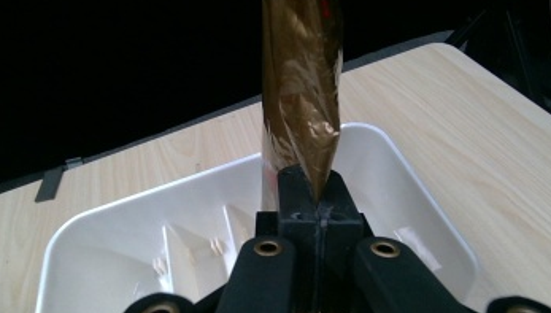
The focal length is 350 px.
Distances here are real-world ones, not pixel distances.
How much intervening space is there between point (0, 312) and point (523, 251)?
17.20 inches

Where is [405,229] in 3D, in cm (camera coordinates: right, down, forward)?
(9.0, 5.1, 23.9)

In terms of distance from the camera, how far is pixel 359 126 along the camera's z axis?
24.6 centimetres

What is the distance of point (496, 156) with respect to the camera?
32.0 centimetres

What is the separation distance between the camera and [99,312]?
23.6 cm

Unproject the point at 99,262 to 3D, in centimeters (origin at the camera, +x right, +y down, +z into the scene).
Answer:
(-13.0, 7.9, 25.0)

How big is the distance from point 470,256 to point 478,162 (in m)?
0.176

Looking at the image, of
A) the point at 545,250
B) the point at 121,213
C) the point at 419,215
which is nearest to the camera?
the point at 419,215

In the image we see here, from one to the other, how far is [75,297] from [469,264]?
23.6 centimetres

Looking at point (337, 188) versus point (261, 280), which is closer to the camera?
point (261, 280)

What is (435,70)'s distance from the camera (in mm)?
412

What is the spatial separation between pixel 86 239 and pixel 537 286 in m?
0.320

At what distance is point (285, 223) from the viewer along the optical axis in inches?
3.05

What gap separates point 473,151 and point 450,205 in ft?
0.226

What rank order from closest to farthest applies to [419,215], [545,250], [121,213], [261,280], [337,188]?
[261,280] < [337,188] < [419,215] < [121,213] < [545,250]

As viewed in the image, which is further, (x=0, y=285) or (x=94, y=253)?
(x=0, y=285)

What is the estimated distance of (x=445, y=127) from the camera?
35.3 centimetres

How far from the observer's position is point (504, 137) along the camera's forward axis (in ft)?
1.094

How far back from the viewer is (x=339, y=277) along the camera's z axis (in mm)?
79

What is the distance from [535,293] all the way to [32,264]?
1.394ft

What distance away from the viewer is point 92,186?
37.9 centimetres

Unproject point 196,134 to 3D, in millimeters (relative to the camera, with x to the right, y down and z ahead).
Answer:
(-94, -26, 408)
